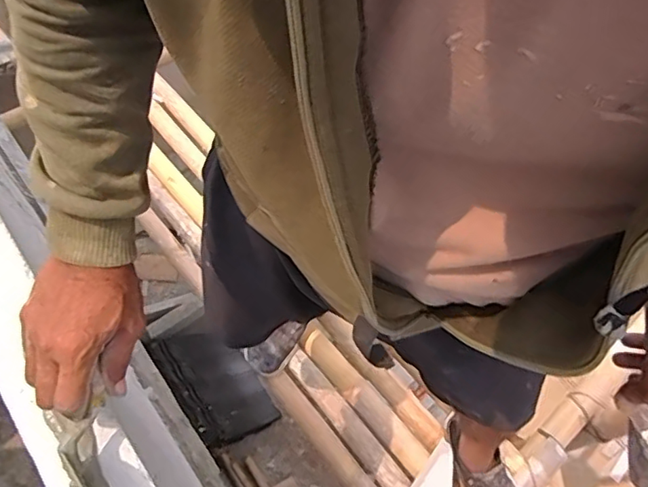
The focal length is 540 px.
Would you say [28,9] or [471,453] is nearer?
[28,9]

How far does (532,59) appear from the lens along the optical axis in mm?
191

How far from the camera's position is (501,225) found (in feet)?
0.97

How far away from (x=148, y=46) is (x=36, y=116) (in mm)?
100

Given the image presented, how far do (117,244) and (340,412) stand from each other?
919mm

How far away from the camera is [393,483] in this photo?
3.991ft

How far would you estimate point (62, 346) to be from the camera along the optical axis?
42.4cm

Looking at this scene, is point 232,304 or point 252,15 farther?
point 232,304

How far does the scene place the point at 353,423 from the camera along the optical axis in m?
1.26

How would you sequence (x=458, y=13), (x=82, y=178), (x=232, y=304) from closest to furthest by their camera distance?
(x=458, y=13), (x=82, y=178), (x=232, y=304)

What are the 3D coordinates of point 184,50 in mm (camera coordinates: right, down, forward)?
(-65, -90, 238)

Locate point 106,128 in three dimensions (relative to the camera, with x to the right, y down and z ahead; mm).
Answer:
(-168, -89, 396)

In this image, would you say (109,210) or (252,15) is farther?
(109,210)

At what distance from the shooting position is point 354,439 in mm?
1244

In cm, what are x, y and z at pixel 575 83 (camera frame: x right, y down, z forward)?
(9.0, -5.9, 19.5)

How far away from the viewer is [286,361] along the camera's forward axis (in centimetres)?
127.8

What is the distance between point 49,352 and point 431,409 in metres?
0.99

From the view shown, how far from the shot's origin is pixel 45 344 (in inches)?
16.87

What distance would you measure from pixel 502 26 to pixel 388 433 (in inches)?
46.28

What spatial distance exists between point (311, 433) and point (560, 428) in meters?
0.58

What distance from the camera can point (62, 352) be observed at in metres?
0.42

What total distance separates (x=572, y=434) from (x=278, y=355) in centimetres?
70.2

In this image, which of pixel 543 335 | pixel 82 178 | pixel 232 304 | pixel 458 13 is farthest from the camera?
pixel 232 304
